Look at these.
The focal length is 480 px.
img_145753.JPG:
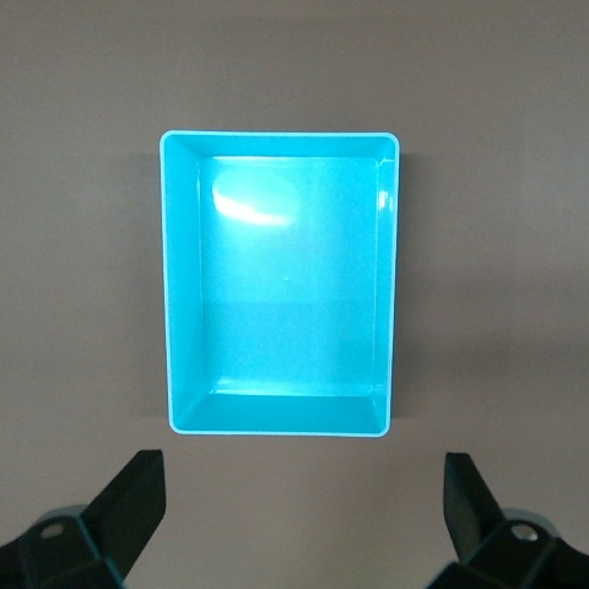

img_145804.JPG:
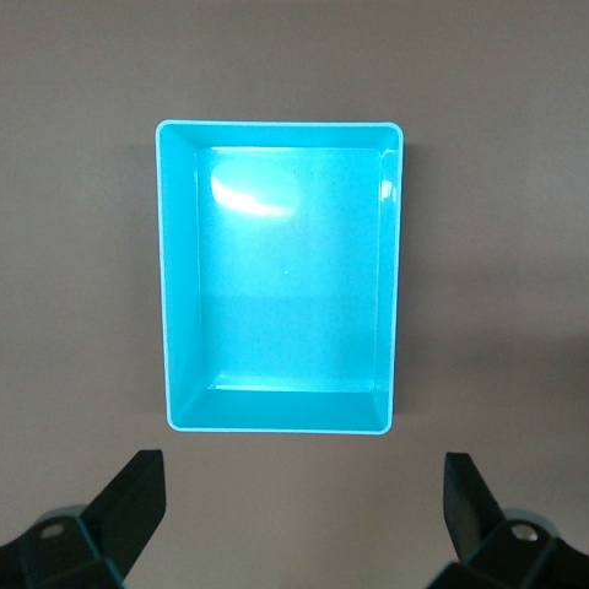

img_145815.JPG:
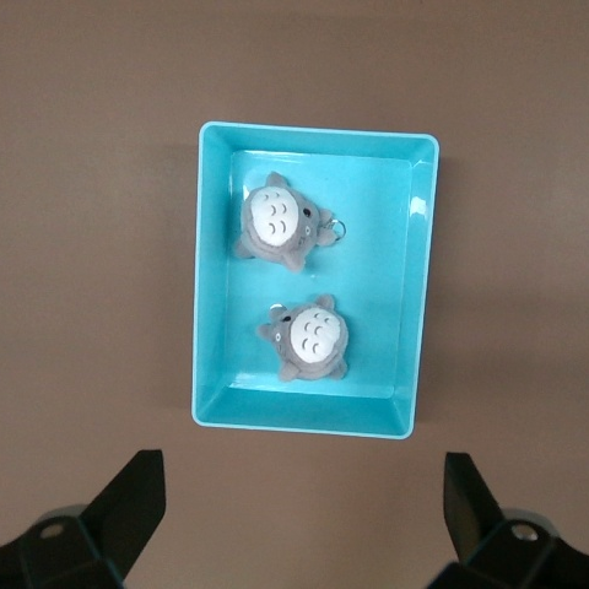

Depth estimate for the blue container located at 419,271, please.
51.0 cm.

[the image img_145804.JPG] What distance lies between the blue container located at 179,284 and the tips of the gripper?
40.0 cm.

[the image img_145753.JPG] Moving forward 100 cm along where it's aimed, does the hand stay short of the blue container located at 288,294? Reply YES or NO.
NO.

